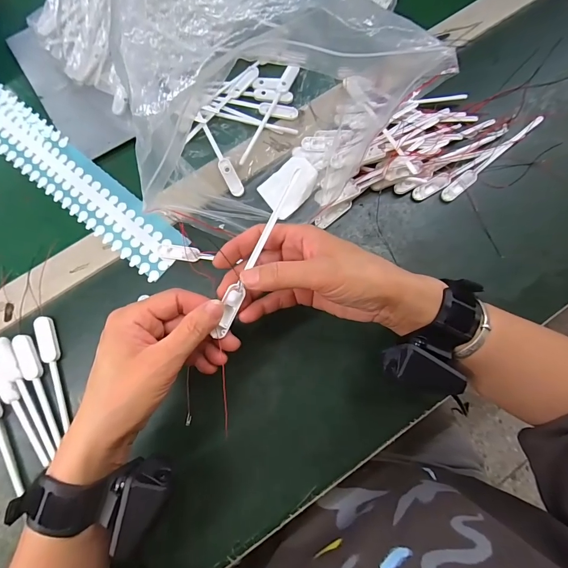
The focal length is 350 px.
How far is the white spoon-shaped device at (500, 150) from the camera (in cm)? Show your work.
Edges: (441, 200), (540, 116)
Actual size ≈ 14.1 cm
Size in pixels = √((540 - 441)² + (200 - 116)²) = 130 px
Distance = focal length · actual size / size in pixels = 350 · 14.1 / 130 = 38.0 cm
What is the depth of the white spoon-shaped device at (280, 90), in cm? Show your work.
Edges: (294, 66), (241, 165)
Actual size ≈ 12.8 cm
Size in pixels = √((294 - 241)² + (165 - 66)²) = 112 px
Distance = focal length · actual size / size in pixels = 350 · 12.8 / 112 = 40.0 cm
